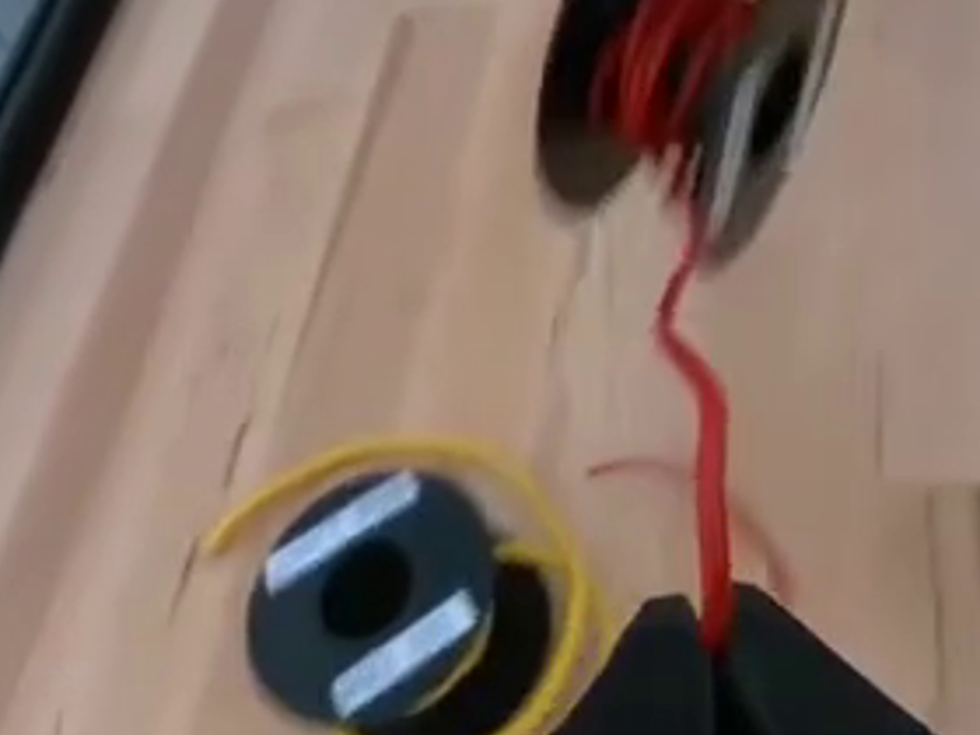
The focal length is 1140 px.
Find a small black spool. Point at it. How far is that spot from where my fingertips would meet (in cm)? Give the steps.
Where the fingertips would meet: pixel (712, 646), depth ≈ 11.0 cm
Small black spool: pixel (376, 582), depth ≈ 27.6 cm
Ahead = object depth − fingertip depth = 27.6 − 11.0 = 16.6 cm
Right of the fingertips ≈ -6.6 cm
Down from the fingertips ≈ 1.4 cm
Total distance = √(ahead² + right² + down²) = √(16.6² + (-6.6)² + 1.4²) = 17.9 cm
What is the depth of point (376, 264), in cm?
37.7
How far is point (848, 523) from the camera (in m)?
0.295
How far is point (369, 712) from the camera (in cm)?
25.4
